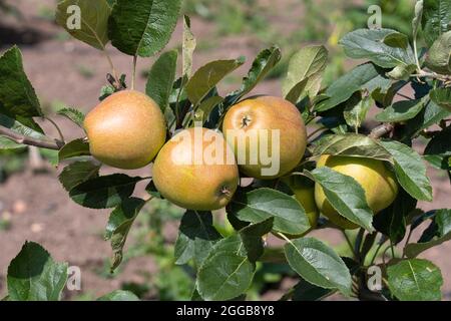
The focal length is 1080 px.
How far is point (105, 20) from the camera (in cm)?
91.7
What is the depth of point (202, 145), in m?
0.875
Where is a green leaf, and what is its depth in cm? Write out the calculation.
Pixel: (270, 209)
Endpoints: (232, 200), (308, 220)
Size in the image = √((308 - 232)² + (220 - 200)²) = 79 px
Physical size ≈ 6.6 cm
Distance from the camera = focal length × physical size / size in the image = 1080 × 6.6 / 79 = 90.2 cm
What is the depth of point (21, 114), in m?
0.928
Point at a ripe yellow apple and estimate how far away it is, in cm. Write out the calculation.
Pixel: (196, 170)
Endpoints: (159, 151), (236, 189)
Size in the image = √((236 - 159)² + (189 - 151)²) = 86 px
Physical size ≈ 6.9 cm
Distance from the camera = focal length × physical size / size in the image = 1080 × 6.9 / 86 = 86.7 cm
